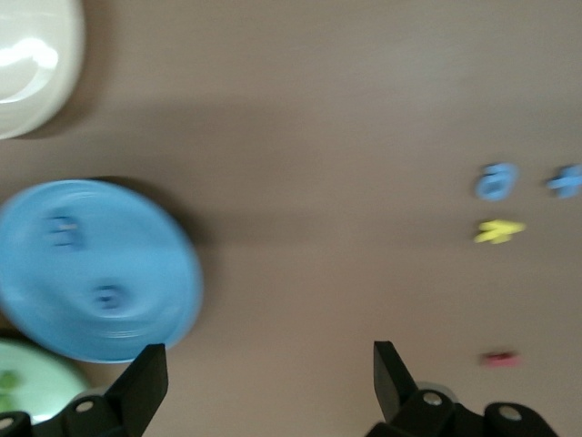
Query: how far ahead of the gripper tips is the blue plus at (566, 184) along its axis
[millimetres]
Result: 172 mm.
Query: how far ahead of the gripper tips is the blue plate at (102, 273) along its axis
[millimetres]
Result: 193 mm.
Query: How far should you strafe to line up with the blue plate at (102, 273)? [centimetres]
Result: Left by 18.1 cm.
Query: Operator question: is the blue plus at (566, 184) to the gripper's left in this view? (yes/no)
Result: No.
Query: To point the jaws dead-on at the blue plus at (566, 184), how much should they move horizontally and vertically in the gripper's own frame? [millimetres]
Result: Right by 271 mm / up by 74 mm.
